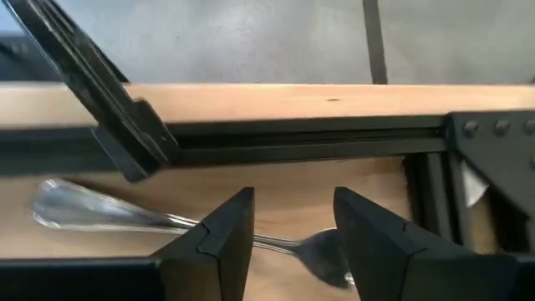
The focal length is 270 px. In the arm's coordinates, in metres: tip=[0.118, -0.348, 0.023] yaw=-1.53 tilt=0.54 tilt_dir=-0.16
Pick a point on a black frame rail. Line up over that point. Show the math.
Black frame rail: pixel (292, 143)
Going straight down, the gripper lands at: (287, 196)
Error right in the image ~ 0.000 m
Error up in the image ~ 0.025 m
Image right, in the arm's axes = (cos(yaw), sin(yaw)) = (cos(-1.53), sin(-1.53)) = (0.041, -0.999)
Image up, in the arm's axes = (-sin(yaw), cos(yaw)) = (0.999, 0.041)
Move = error right * image right + error up * image up = 0.000 * (0.041, -0.999) + 0.025 * (0.999, 0.041) = (0.025, 0.001) m
Goal = tip + move = (0.118, -0.348) + (0.025, 0.001) = (0.143, -0.347) m
Distance to move = sqrt(0.025**2 + 0.001**2) = 0.025 m
Lined up before moving (within 0.02 m)? 0.025 >= 0.02, so no
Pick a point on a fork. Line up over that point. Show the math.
Fork: pixel (167, 225)
Going straight down, the gripper lands at: (287, 196)
Error right in the image ~ -0.056 m
Error up in the image ~ -0.013 m
Image right, in the arm's axes = (cos(yaw), sin(yaw)) = (cos(-1.53), sin(-1.53)) = (0.041, -0.999)
Image up, in the arm's axes = (-sin(yaw), cos(yaw)) = (0.999, 0.041)
Move = error right * image right + error up * image up = -0.056 * (0.041, -0.999) + (-0.013) * (0.999, 0.041) = (-0.015, 0.055) m
Goal = tip + move = (0.118, -0.348) + (-0.015, 0.055) = (0.103, -0.293) m
Distance to move = sqrt((-0.015)**2 + 0.055**2) = 0.057 m
Lined up before moving (within 0.02 m)? 0.057 >= 0.02, so no
